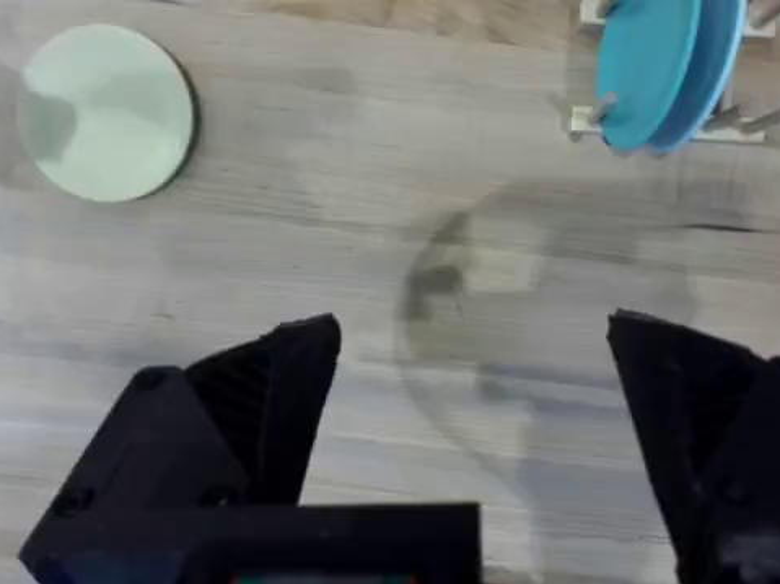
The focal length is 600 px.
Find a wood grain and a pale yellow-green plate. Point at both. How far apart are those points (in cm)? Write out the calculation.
Wood grain: at (388, 197), depth ≈ 40.8 cm
Pale yellow-green plate: at (106, 108), depth ≈ 39.9 cm
Difference across the image ≈ 19.7 cm
Depth difference = 40.8 - 39.9 = 0.9 cm
Straight-line distance = sqrt(difference across the image^2 + depth difference^2) = sqrt(19.7^2 + 0.9^2) = 19.7 cm
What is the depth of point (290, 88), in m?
0.400
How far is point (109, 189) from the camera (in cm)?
40.1
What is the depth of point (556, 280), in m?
0.415
